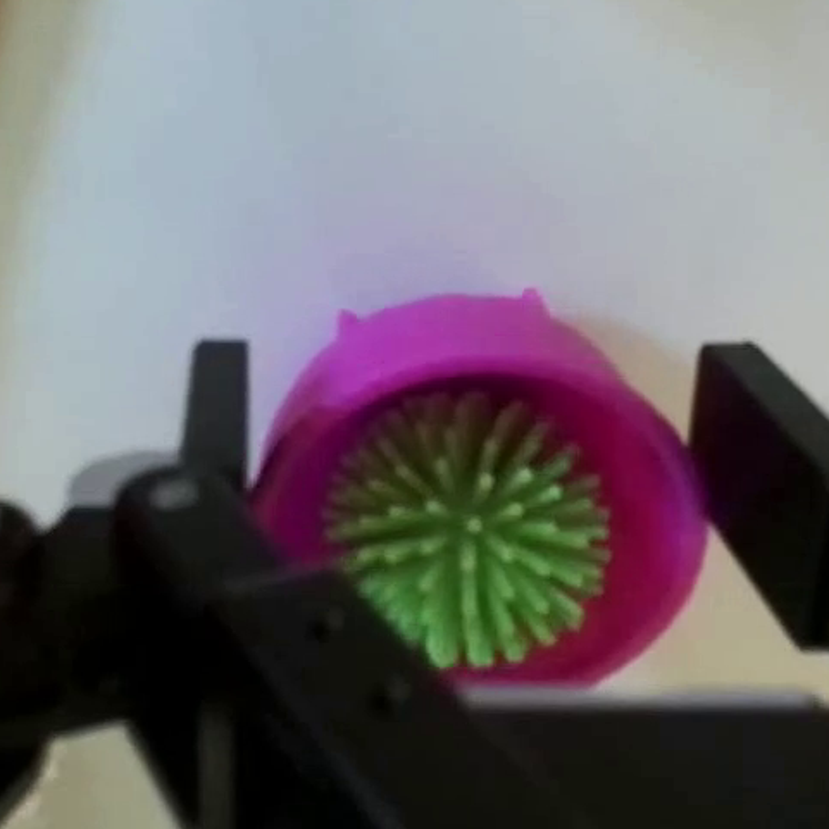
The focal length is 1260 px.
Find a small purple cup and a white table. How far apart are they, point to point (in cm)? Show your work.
Small purple cup: at (462, 338), depth ~ 17.1 cm
White table: at (559, 28), depth ~ 18.0 cm
Gap in the image plane ~ 4.6 cm
Depth gap = 18.0 - 17.1 = 0.9 cm
Distance = sqrt(gap in the image plane**2 + depth gap**2) = sqrt(4.6**2 + 0.9**2) = 4.7 cm
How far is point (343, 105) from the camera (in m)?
0.19
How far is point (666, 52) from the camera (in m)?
0.18
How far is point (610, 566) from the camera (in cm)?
17.8
